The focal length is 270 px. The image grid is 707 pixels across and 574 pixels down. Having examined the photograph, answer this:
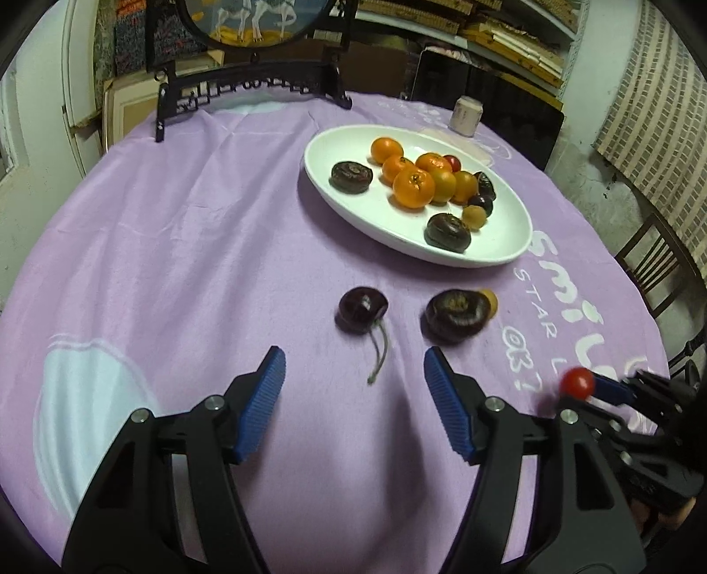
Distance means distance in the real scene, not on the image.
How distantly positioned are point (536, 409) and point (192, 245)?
29.1 cm

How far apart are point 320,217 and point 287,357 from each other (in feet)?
0.43

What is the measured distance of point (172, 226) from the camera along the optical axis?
0.642 ft

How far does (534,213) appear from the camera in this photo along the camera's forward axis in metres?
0.34

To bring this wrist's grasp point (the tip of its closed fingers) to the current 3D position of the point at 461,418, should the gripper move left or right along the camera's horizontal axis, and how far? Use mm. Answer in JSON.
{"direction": "right", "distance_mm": 34}

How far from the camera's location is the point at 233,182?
0.810ft

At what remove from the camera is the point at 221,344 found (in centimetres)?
14.2

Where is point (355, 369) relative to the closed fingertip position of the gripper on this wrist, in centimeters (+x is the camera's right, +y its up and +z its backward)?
(0.1, -1.8, -2.3)

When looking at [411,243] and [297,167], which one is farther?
[297,167]

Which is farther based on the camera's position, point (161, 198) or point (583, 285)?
point (583, 285)

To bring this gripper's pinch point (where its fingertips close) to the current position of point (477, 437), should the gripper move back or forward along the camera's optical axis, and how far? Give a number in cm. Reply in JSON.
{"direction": "back", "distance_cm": 6.7}

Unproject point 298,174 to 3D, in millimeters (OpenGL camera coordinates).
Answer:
(-58, 111, -267)

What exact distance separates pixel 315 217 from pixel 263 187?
0.207ft

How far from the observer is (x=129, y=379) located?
112 mm

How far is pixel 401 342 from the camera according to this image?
0.17 metres

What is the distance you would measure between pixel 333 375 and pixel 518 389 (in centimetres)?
13.5

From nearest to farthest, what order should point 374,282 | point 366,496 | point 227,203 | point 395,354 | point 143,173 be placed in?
point 366,496
point 395,354
point 374,282
point 227,203
point 143,173

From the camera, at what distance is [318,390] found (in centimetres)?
14.1

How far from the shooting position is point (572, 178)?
1.15 m

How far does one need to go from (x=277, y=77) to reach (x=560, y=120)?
1.60 m

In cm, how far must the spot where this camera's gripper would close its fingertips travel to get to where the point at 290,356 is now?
4.2

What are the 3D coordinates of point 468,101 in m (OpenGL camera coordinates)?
(0.256, 0.397, -0.468)

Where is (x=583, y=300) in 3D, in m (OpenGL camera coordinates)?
(0.274, -0.024, -0.236)

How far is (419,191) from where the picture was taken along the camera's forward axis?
234 millimetres

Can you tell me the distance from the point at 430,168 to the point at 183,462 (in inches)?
13.04

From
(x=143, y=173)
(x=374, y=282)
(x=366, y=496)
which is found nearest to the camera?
(x=366, y=496)

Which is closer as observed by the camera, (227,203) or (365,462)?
(365,462)
